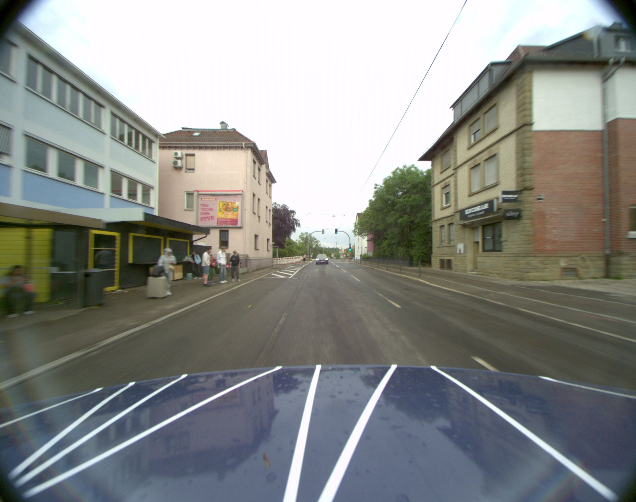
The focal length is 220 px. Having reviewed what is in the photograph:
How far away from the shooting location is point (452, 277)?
14267 millimetres

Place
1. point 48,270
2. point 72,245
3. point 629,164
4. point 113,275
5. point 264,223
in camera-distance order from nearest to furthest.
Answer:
point 48,270, point 72,245, point 113,275, point 629,164, point 264,223

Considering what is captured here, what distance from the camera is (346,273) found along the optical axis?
1747 cm

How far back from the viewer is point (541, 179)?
36.1 feet

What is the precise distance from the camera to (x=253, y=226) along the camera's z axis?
1922 centimetres

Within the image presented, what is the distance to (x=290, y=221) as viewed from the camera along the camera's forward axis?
4119 centimetres

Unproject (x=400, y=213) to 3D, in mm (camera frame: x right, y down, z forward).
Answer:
(8690, -4313, 23815)

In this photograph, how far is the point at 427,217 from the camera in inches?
1010

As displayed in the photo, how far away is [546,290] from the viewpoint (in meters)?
8.98

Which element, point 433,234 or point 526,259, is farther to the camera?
point 433,234

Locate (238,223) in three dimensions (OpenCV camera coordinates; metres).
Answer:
(-6.60, -2.42, 18.28)

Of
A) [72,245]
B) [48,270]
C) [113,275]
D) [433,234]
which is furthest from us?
[433,234]

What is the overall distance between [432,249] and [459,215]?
7695mm

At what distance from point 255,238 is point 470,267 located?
1750cm

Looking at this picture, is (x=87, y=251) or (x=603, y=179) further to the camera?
(x=603, y=179)

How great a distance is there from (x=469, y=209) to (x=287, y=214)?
30.6 meters

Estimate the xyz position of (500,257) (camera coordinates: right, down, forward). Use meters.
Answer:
(10.13, 0.19, 12.47)

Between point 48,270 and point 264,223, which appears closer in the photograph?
point 48,270

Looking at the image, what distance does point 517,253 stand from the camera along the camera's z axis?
11535 millimetres

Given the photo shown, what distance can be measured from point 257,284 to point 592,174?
17806mm

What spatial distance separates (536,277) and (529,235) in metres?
2.05

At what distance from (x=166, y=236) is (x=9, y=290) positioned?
626 cm

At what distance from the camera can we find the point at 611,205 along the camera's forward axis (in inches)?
424
